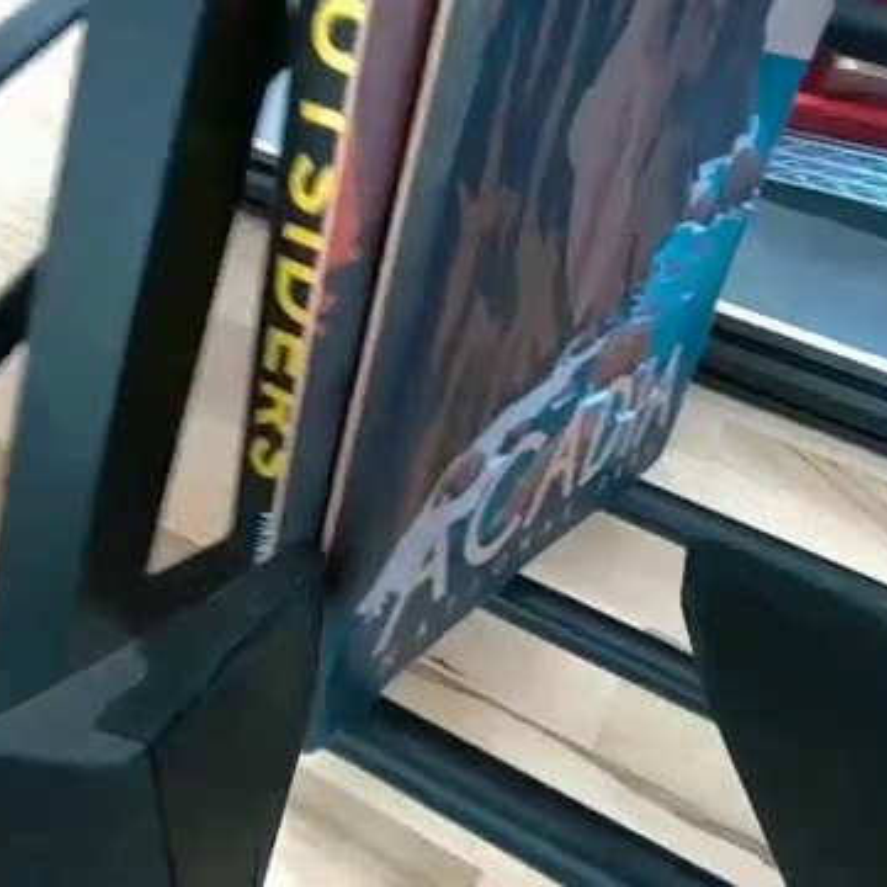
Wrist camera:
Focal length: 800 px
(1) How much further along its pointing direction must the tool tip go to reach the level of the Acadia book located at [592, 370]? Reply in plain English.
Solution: Along where the gripper points, the separation between its tips and the Acadia book located at [592, 370] is 2.6 in.
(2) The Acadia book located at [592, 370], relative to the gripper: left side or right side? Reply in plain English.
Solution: Measured against the claw, the Acadia book located at [592, 370] lies right.
